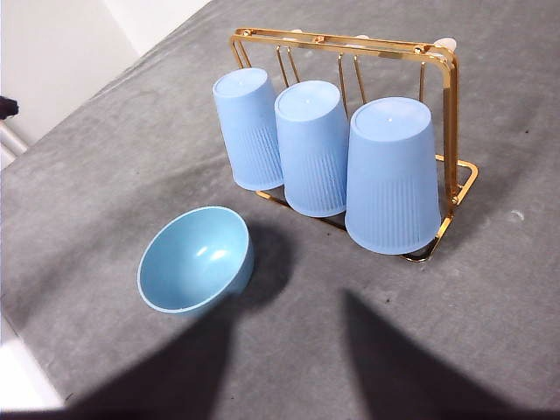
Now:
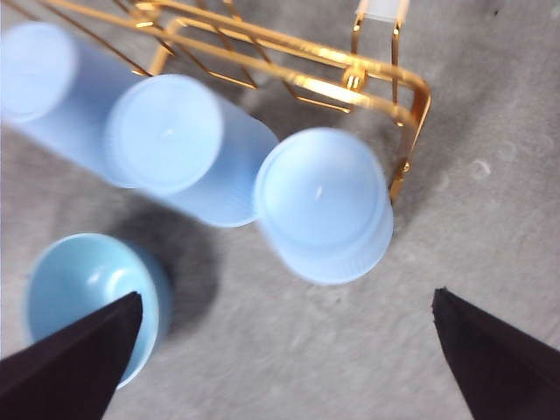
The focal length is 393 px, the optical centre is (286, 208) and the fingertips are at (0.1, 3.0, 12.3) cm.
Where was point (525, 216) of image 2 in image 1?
[555, 250]
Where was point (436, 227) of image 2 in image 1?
[478, 252]
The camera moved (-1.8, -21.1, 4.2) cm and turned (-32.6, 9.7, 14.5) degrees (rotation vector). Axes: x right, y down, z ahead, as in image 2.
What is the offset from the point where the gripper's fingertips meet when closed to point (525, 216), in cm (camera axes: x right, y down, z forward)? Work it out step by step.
Match in image 1: (555, 250)
Lens distortion: small
Corrected for the turn = (555, 250) rotated by (32.6, -9.7, -14.5) degrees = (471, -47)
Parallax in y = -47 - 216 = -263 px
Pixels from centre = -47 - 208 = -255 px
Depth = (focal length * move down - pixels from centre * move ahead) / parallax = (393 * (-21.1) - (-255) * 4.2) / (-263) = (-8292.3 - (-1071)) / (-263) = -7221.3 / (-263) = 27.5 cm
Right of the camera ~ 16.5 cm
Down from the camera ~ 0.5 cm
Offset = (right, down, depth) - fingertips = (16.5, 0.5, 27.5) - (0.1, 3.0, 12.3) = (16.4, -2.5, 15.2) cm
Would closing now pinch that exact spot? no
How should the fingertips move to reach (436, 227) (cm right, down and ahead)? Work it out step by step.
Match in image 1: (478, 252)
Lens distortion: small
Corrected for the turn = (478, 252) rotated by (32.6, -9.7, -14.5) degrees = (396, -26)
Parallax in y = -26 - 227 = -253 px
Pixels from centre = -26 - 208 = -234 px
Depth = (focal length * move down - pixels from centre * move ahead) / parallax = (393 * (-21.1) - (-234) * 4.2) / (-253) = (-8292.3 - (-982.8)) / (-253) = -7309.5 / (-253) = 28.9 cm
Right of the camera ~ 10.9 cm
Down from the camera ~ 1.3 cm
Offset = (right, down, depth) - fingertips = (10.9, 1.3, 28.9) - (0.1, 3.0, 12.3) = (10.8, -1.7, 16.6) cm
Would closing now pinch that exact spot? no
